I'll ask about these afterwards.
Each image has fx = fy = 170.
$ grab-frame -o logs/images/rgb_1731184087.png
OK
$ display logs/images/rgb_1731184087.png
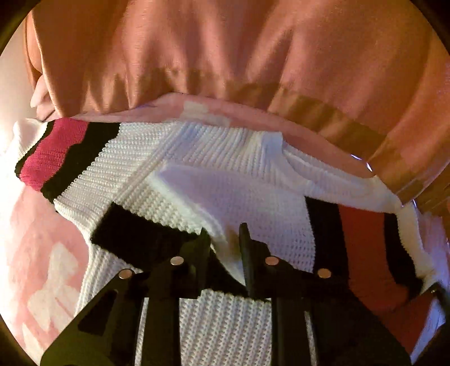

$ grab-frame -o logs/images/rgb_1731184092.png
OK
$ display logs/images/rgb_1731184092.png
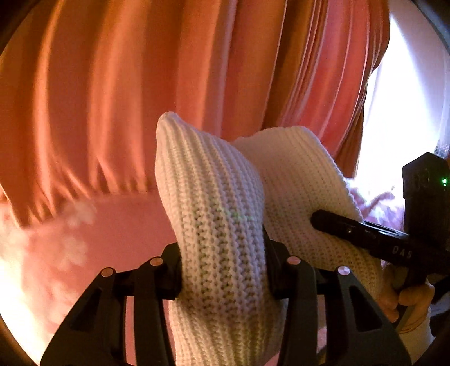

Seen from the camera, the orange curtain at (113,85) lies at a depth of 29.1 centimeters.
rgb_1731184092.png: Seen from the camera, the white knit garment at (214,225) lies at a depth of 8.7 centimeters.
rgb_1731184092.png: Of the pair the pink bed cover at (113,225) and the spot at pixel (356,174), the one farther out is the spot at pixel (356,174).
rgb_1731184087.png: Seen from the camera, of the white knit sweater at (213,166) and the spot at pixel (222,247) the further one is the white knit sweater at (213,166).
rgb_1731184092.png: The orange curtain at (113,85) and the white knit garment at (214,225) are 41.6 centimeters apart.
